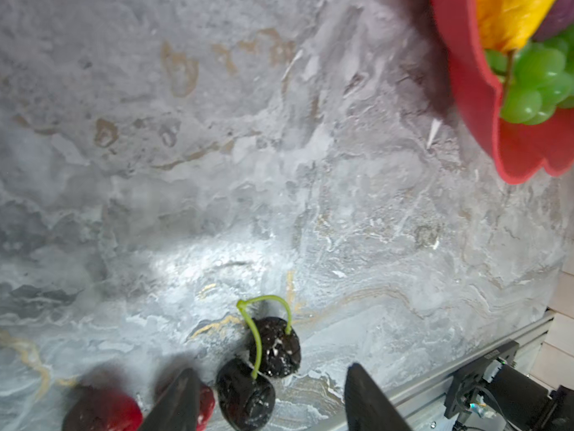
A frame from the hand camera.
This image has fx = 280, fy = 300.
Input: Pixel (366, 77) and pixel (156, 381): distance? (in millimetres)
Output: About 178 mm.
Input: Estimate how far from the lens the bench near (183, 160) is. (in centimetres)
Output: About 11.0 cm.
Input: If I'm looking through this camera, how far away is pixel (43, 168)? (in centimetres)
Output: About 8.6 cm.
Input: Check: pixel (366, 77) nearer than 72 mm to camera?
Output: No.
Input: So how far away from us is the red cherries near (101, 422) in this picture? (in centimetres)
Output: About 10.2 cm.
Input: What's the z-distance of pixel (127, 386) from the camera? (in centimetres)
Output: About 12.2 cm.
